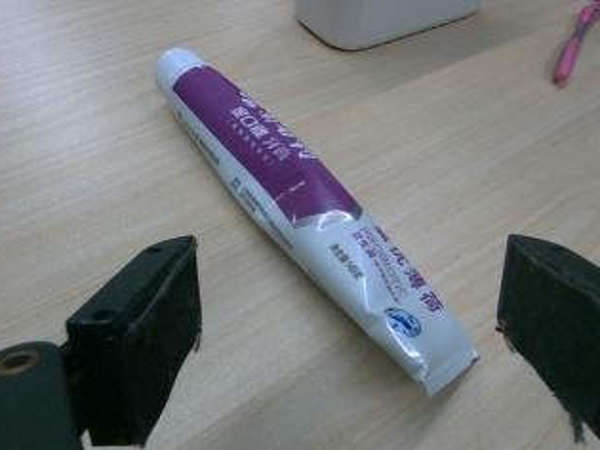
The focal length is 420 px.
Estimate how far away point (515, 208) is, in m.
0.198
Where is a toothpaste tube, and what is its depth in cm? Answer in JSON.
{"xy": [286, 187], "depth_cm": 16.4}
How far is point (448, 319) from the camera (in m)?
0.144
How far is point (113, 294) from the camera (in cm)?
7.0
